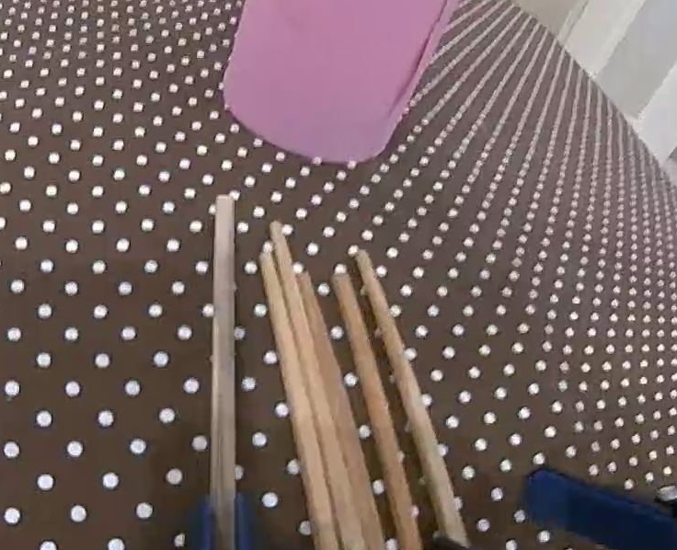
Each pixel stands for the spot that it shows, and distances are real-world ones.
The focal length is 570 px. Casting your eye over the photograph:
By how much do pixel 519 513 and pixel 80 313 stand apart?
0.154 meters

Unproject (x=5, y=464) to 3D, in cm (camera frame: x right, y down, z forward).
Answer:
(-8.2, 4.6, 11.8)

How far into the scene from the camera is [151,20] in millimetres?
283

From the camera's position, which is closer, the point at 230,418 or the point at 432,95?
the point at 230,418

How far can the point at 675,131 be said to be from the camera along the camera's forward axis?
9.732 ft

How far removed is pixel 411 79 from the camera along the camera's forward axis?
218mm

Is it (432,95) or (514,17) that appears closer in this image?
(432,95)

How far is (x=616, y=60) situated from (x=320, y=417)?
3432 mm

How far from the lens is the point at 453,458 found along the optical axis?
0.174 m

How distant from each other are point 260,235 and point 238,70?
80 millimetres

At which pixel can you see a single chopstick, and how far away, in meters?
(223, 396), 0.148 meters

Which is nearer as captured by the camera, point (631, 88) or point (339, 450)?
point (339, 450)

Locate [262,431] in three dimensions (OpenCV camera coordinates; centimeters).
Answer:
(-2.1, 4.4, 15.4)

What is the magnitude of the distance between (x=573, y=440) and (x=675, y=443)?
0.258 feet

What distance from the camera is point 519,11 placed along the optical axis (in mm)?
615

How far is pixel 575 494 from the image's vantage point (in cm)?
15.3

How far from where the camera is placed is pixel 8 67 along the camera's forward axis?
0.721 ft

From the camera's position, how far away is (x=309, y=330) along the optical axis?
18.0 cm
